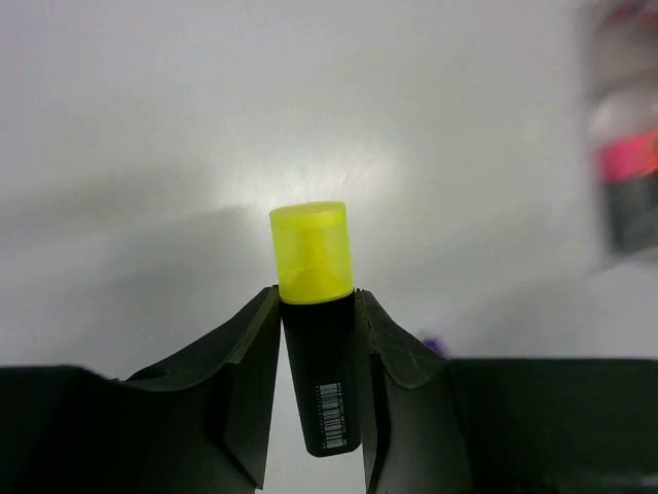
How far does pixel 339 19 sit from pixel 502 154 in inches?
6.31

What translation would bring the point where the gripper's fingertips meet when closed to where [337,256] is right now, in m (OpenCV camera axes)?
(0.008, -0.015, -0.011)

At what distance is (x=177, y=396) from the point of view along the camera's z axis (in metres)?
0.047

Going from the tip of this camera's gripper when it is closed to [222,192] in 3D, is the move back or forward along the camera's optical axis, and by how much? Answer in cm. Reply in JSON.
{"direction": "forward", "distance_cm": 10.9}

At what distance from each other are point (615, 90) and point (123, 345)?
1.425 feet

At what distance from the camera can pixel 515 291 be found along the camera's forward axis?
1.106ft

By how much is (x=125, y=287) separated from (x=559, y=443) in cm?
26.1

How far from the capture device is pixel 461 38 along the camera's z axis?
297mm

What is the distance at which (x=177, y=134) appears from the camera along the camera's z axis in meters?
0.247

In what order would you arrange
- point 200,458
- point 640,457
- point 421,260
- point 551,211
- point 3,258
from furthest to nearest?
1. point 551,211
2. point 421,260
3. point 3,258
4. point 200,458
5. point 640,457

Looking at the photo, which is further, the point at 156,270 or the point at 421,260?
the point at 421,260

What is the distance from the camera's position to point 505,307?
33.5 cm

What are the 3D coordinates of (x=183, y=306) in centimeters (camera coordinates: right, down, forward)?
(-9.6, 3.8, 25.9)

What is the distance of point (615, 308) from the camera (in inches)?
14.72

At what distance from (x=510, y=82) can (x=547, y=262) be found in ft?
0.500

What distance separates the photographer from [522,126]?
12.66 inches

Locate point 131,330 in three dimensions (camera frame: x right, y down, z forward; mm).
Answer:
(-126, 52, 251)

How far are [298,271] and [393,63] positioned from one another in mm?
209

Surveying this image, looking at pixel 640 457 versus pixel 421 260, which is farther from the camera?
pixel 421 260

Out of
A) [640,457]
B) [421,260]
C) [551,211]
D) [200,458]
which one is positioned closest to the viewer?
[640,457]

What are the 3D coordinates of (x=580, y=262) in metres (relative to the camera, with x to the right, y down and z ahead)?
(0.220, 0.014, 0.355)

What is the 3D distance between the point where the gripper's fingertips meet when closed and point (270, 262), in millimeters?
128

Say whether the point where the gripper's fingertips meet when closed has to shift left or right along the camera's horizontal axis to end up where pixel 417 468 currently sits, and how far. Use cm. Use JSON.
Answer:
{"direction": "right", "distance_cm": 1.6}

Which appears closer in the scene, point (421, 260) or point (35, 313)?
point (35, 313)

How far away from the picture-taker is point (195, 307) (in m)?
0.261

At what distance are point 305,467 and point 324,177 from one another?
0.212 m

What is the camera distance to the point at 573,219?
0.347m
